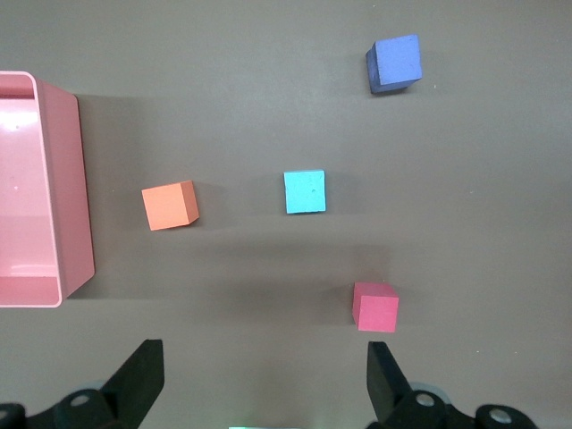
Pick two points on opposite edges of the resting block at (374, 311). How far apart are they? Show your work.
Physical size ≈ 7.5 cm
Edges: (374, 330), (376, 283)
Size in the image = sqrt((376 - 374)^2 + (330 - 283)^2) = 47 px
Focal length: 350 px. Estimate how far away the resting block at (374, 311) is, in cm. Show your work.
Depth = focal length * physical size / size in the image = 350 * 7.5 / 47 = 55.9 cm
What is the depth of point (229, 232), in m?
0.576
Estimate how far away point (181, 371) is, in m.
0.621
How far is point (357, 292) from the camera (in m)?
0.559
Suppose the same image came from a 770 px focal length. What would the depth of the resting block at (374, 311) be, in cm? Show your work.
Depth = focal length * physical size / size in the image = 770 * 7.5 / 47 = 122.9 cm
